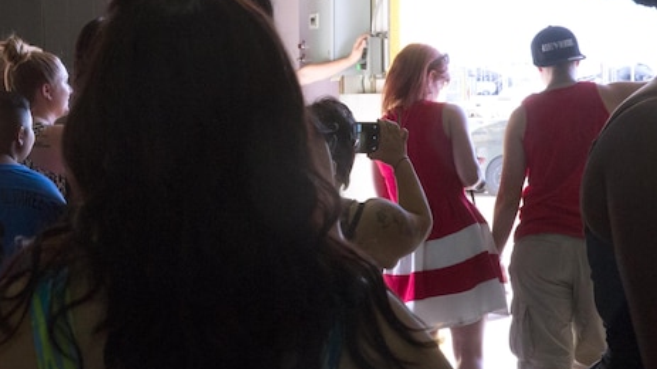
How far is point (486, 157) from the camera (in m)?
7.660
